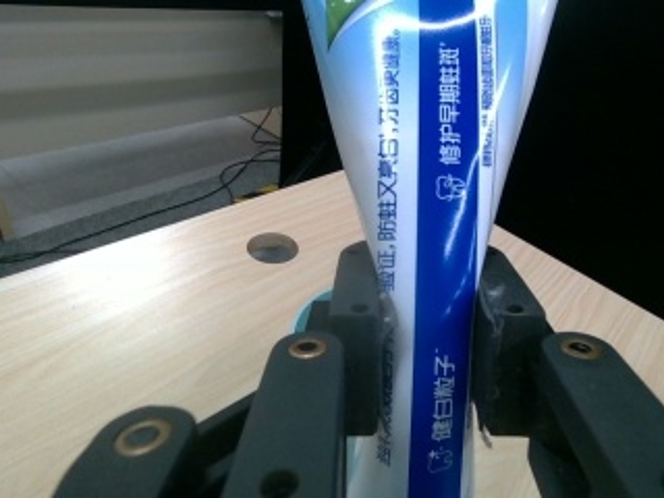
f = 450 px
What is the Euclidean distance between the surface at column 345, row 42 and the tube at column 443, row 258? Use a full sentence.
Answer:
A string stretched from the surface at column 345, row 42 to the tube at column 443, row 258 would measure 4.4 cm.
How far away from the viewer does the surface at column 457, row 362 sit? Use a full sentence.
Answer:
From the viewpoint of this photo, the surface at column 457, row 362 is 8.6 cm away.
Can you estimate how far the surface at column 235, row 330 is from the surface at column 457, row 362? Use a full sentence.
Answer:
distance from the surface at column 457, row 362 to the surface at column 235, row 330 is roughly 29.2 cm
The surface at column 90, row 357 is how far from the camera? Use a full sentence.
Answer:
The surface at column 90, row 357 appears at a camera distance of 32.4 cm.
